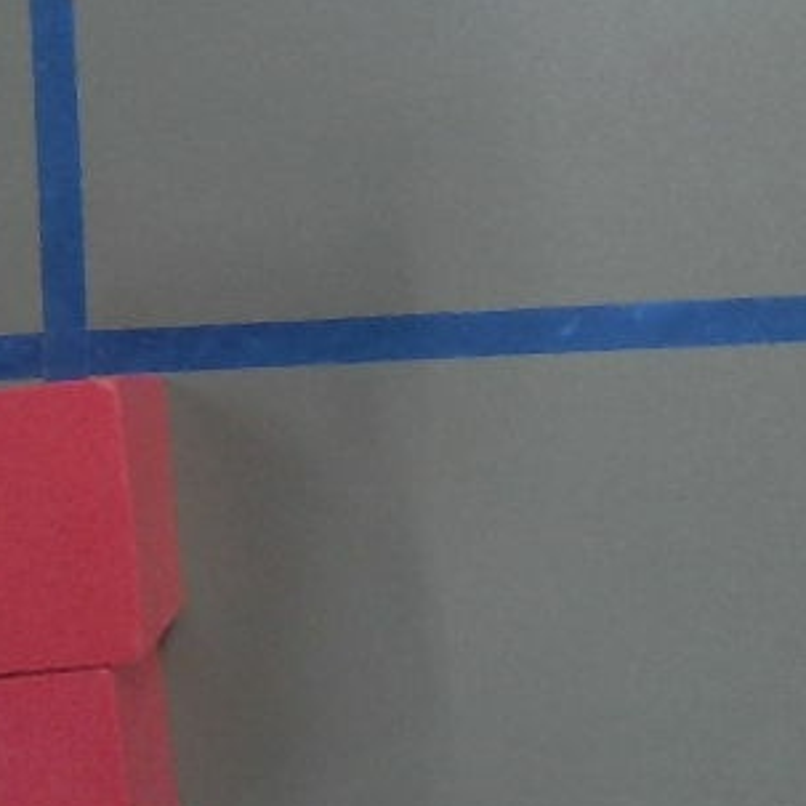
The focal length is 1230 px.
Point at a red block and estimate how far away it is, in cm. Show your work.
Location: (11, 506)
Endpoints: (6, 393), (29, 668)
Span in the image = √((29 − 6)² + (668 − 393)²) = 276 px
True span ≈ 4.9 cm
Distance = focal length × true span / span in the image = 1230 × 4.9 / 276 = 21.8 cm
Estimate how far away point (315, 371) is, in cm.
26.8
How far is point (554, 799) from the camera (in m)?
0.256
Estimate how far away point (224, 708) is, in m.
0.263
